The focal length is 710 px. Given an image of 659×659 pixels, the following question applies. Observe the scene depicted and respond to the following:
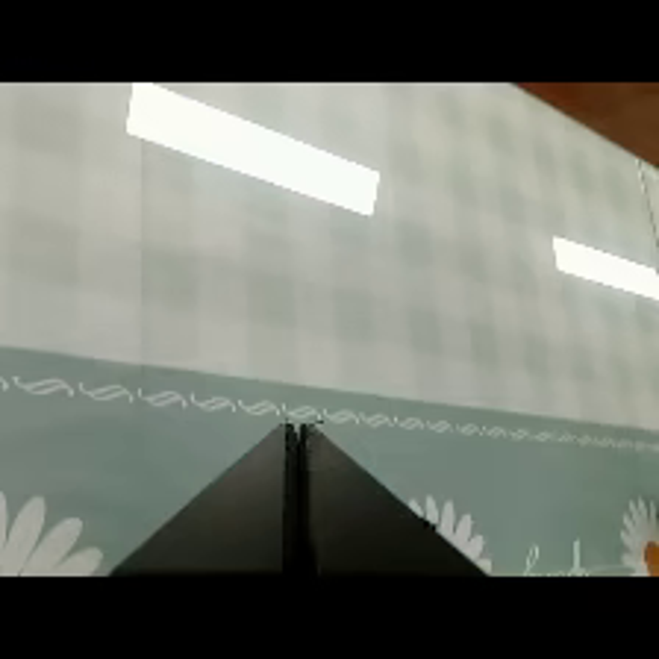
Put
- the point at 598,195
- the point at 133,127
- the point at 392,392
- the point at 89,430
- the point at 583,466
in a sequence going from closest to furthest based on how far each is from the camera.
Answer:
the point at 89,430, the point at 133,127, the point at 392,392, the point at 583,466, the point at 598,195

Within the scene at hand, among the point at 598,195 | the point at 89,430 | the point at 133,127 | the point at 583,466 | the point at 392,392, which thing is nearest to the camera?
the point at 89,430

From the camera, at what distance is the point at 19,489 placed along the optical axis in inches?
13.85

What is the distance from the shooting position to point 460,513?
548mm

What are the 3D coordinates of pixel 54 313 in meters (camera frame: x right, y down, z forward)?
(-0.139, -0.015, 0.390)

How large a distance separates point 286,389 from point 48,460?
0.166 m

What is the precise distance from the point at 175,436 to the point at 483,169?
448 mm

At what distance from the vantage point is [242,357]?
1.513ft

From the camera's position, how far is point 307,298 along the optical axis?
1.676 ft

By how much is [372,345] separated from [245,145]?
17.5cm

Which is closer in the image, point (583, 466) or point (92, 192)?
point (92, 192)

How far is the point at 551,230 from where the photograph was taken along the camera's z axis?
29.78 inches

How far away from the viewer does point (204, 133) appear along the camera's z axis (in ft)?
1.610

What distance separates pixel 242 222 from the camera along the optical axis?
492 millimetres

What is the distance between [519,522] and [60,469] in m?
0.387

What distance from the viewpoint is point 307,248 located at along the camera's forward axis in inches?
20.64

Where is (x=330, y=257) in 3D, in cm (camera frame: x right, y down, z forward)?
(1.8, -6.4, 53.7)

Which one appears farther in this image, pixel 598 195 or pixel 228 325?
pixel 598 195

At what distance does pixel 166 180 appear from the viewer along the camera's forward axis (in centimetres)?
46.1

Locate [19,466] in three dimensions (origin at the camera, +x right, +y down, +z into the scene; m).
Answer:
(-0.145, 0.063, 0.355)

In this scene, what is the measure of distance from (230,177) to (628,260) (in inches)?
22.26

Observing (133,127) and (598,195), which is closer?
(133,127)

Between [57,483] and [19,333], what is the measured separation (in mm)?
82
